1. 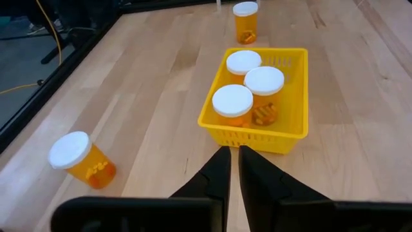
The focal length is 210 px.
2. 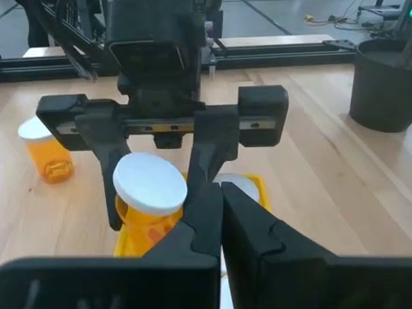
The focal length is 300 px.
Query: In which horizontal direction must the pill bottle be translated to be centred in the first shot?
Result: right
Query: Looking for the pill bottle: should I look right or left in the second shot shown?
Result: left
